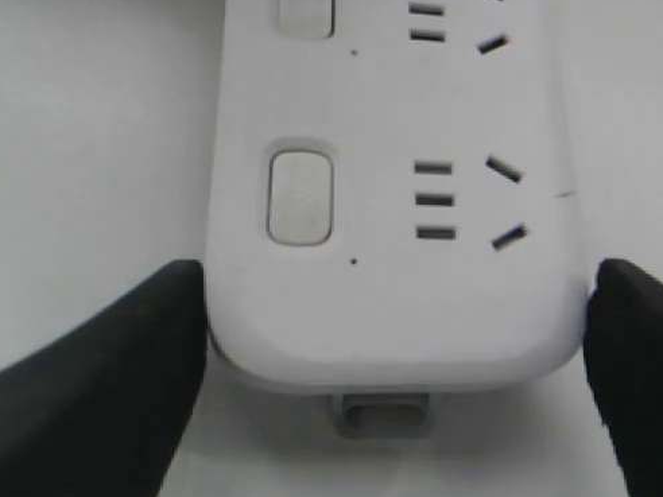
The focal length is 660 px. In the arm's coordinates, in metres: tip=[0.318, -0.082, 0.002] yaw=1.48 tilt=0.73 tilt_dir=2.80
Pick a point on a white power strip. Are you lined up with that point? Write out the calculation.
White power strip: pixel (395, 245)
Where the gripper would land if lowered vertically: (404, 335)
Gap right in the image ≈ -0.005 m
Gap up in the image ≈ 0.013 m
Image right, in the arm's axes = (cos(yaw), sin(yaw)) = (cos(1.48), sin(1.48)) = (0.091, 0.996)
Image up, in the arm's axes = (-sin(yaw), cos(yaw)) = (-0.996, 0.091)
Move = gap right × image right + gap up × image up = -0.005 × (0.091, 0.996) + 0.013 × (-0.996, 0.091) = (-0.013, -0.004) m
Goal = tip + move = (0.318, -0.082) + (-0.013, -0.004) = (0.305, -0.086) m
Length of the move = √((-0.013)² + (-0.004)²) = 0.014 m
Lined up (within 0.02 m)? 0.014 < 0.02, so yes
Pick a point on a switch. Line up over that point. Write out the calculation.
Switch: pixel (299, 195)
Where the gripper would land if lowered vertically: (404, 335)
Gap right in the image ≈ -0.021 m
Gap up in the image ≈ 0.020 m
Image right, in the arm's axes = (cos(yaw), sin(yaw)) = (cos(1.48), sin(1.48)) = (0.091, 0.996)
Image up, in the arm's axes = (-sin(yaw), cos(yaw)) = (-0.996, 0.091)
Move = gap right × image right + gap up × image up = -0.021 × (0.091, 0.996) + 0.020 × (-0.996, 0.091) = (-0.022, -0.019) m
Goal = tip + move = (0.318, -0.082) + (-0.022, -0.019) = (0.296, -0.101) m
Length of the move = √((-0.022)² + (-0.019)²) = 0.029 m
Lined up before the move (within 0.02 m)? 0.029 ≥ 0.02, so no
